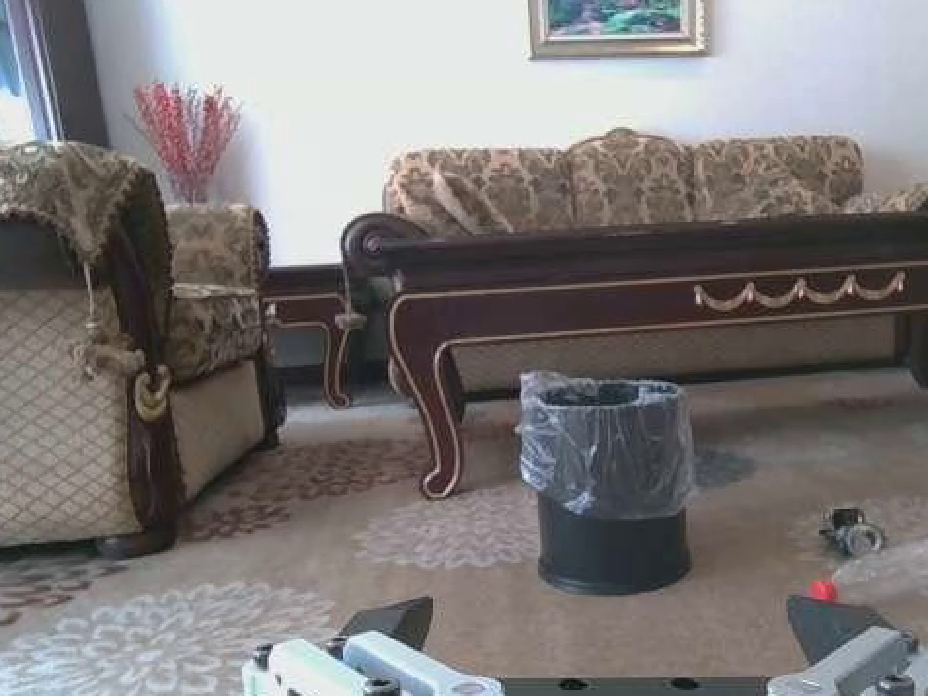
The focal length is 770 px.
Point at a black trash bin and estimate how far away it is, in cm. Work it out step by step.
Location: (605, 443)
Edges: (529, 483), (693, 483)
Apparent size = 693 - 529 = 164 px
Actual size ≈ 22.1 cm
Depth = focal length · actual size / apparent size = 770 · 22.1 / 164 = 103.8 cm
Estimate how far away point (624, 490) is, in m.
1.000
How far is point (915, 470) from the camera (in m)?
1.515
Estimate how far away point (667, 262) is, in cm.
150.6
